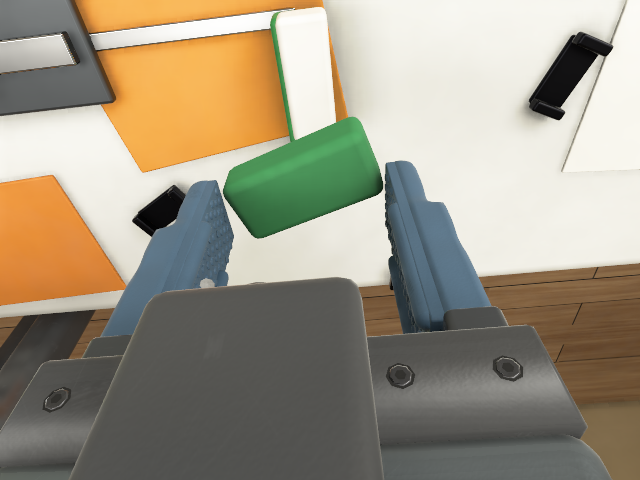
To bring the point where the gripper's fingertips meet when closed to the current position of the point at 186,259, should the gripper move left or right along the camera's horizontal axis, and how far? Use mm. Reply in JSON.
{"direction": "left", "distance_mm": 33}

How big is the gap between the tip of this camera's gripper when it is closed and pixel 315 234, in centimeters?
22.8

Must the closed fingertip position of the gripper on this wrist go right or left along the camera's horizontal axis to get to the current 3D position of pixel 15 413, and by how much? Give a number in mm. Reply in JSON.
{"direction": "left", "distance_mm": 47}

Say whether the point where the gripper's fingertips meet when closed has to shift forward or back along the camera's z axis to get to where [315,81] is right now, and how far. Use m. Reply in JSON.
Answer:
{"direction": "forward", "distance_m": 0.089}

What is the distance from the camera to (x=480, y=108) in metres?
0.309

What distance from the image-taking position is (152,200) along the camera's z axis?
358mm

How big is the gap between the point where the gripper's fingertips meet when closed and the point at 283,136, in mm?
176

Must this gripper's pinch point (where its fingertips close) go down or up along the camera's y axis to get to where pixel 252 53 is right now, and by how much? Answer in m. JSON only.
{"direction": "up", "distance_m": 0.116}

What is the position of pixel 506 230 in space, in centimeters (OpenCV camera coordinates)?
(18.1, -0.9, 38.4)

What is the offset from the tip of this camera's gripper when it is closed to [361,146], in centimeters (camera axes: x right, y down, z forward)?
(2.0, -1.7, -1.9)

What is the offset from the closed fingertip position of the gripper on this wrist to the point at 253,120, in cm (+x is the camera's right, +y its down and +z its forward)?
(-4.6, -7.8, 15.2)

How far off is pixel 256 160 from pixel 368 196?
0.046 m

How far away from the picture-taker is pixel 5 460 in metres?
0.063

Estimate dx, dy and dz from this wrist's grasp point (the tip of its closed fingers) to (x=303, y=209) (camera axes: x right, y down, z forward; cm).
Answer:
(0.0, 0.3, -0.4)

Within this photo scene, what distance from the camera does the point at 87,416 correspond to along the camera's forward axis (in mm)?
68

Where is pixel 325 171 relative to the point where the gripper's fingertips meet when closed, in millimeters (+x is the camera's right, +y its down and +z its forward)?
(8, -9, -14)

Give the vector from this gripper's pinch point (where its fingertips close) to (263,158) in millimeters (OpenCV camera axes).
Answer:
(-16, -16, -4)

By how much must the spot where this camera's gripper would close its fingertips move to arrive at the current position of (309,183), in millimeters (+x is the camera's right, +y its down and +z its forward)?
(2, -6, -11)

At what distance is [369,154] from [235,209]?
5.5 centimetres

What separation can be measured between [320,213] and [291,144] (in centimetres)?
2.9
